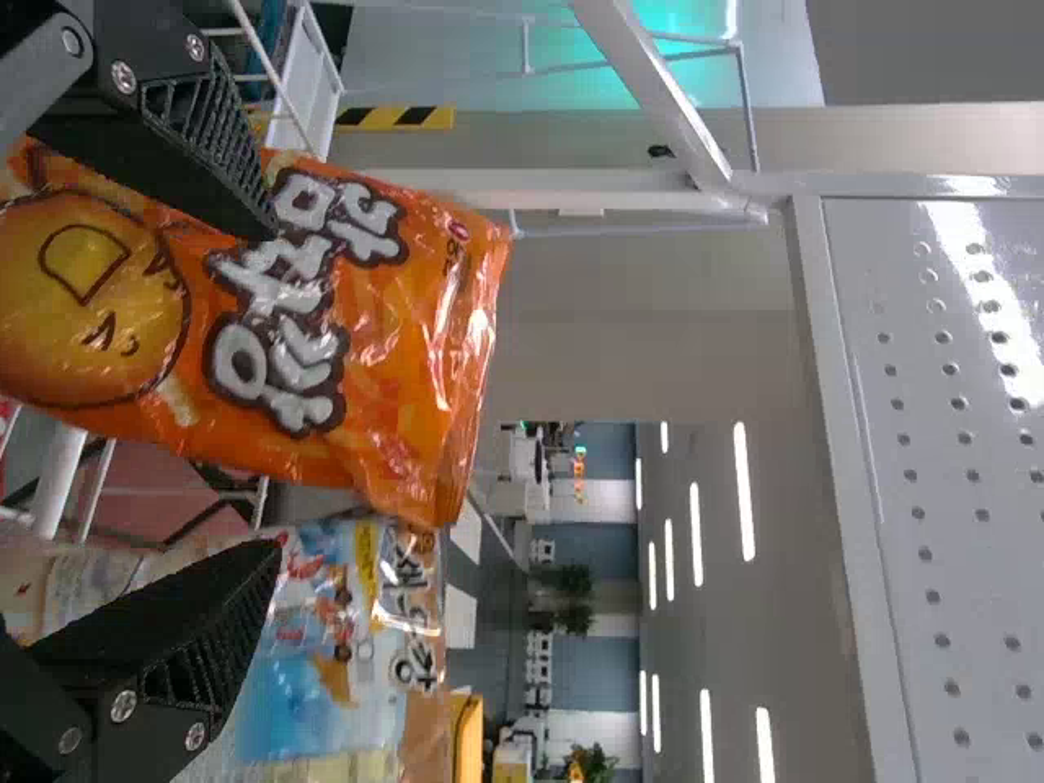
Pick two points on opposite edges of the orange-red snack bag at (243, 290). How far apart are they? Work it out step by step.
Physical size ≈ 13.2 cm
Edges: (197, 457), (282, 154)
Size in the image = √((282 − 197)² + (457 − 154)²) = 315 px
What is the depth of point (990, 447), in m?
0.266
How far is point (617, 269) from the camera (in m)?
1.618
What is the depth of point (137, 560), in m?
0.211
